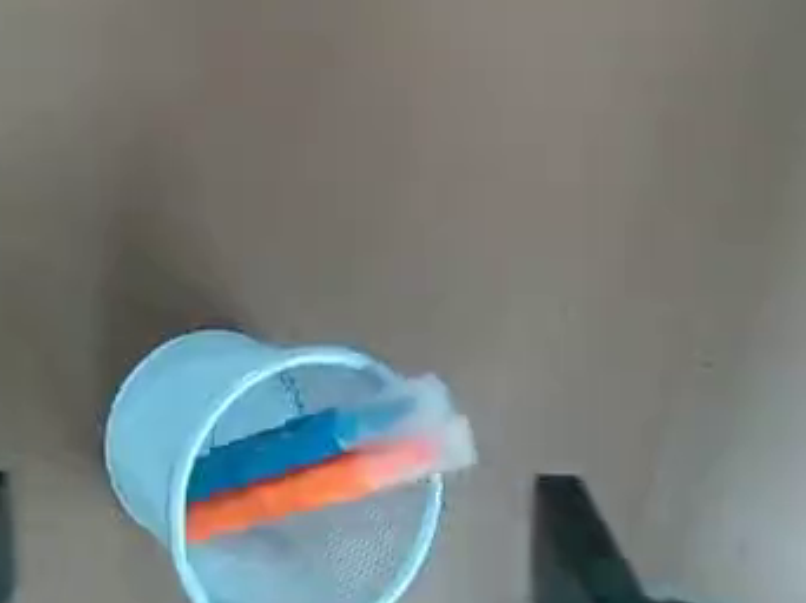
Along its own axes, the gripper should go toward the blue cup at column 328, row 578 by 0.6 cm right and 9.9 cm down.
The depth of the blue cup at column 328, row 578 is 31.0 cm.
